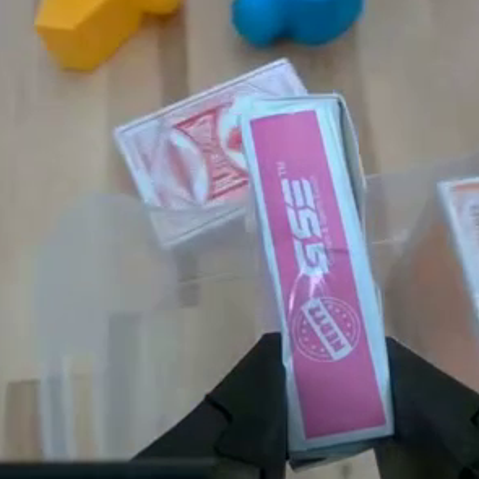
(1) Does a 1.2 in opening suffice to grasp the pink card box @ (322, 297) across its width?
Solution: yep
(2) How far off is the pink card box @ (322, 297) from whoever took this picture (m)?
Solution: About 0.089 m.
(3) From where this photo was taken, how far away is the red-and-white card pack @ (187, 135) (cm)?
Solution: Estimated at 24.3 cm.
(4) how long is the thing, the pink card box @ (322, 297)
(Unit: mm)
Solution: My estimate is 66 mm.
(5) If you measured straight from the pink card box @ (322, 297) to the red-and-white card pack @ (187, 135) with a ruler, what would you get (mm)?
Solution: The distance is about 174 mm.
